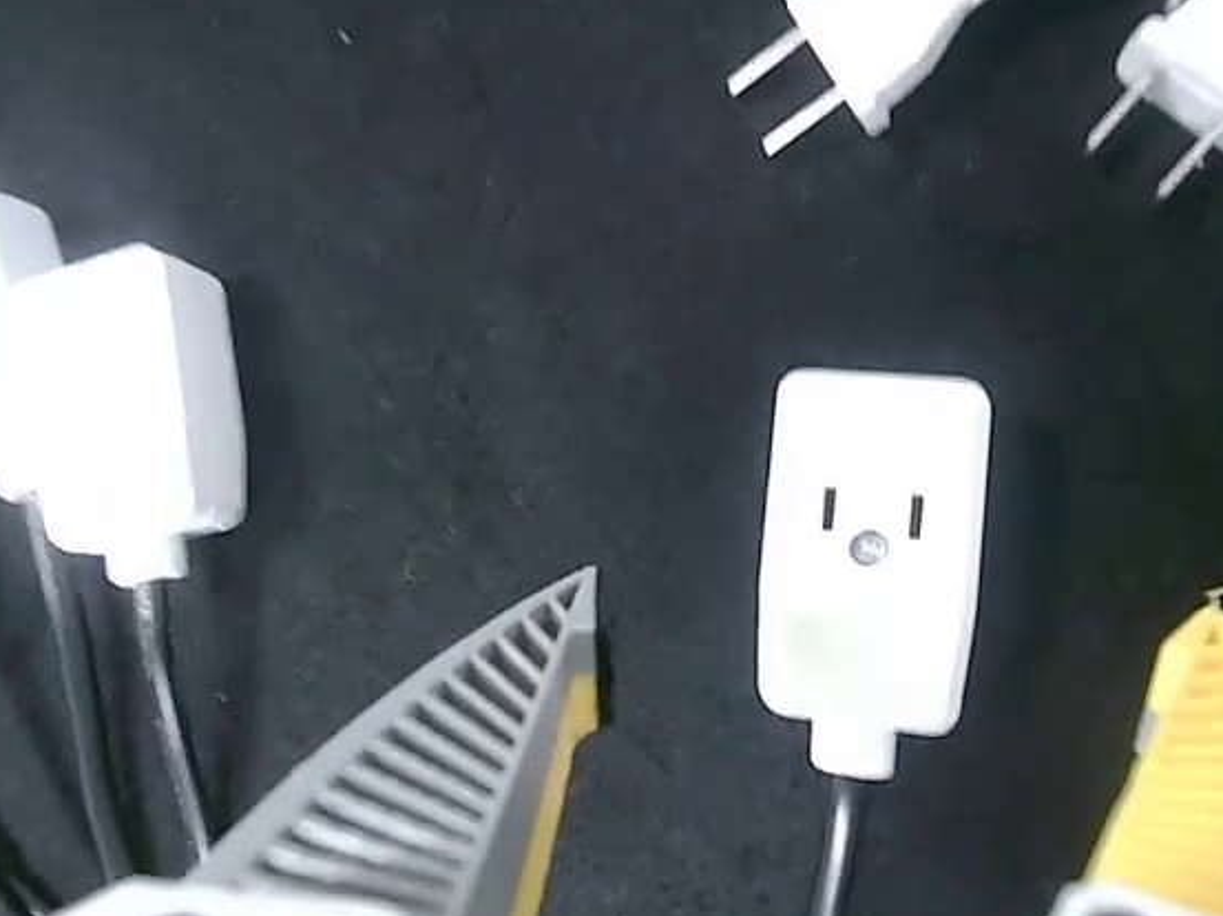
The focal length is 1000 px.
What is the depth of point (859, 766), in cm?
14.6
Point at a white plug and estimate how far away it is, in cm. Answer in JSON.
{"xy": [874, 501], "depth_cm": 14.4}
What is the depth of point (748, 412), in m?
0.169
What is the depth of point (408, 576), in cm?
18.0
